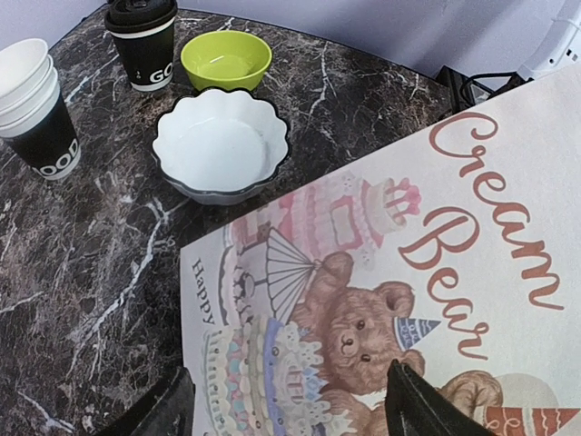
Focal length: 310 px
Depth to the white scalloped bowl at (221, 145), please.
around 329 mm
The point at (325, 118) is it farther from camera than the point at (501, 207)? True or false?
true
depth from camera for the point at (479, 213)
around 119 mm
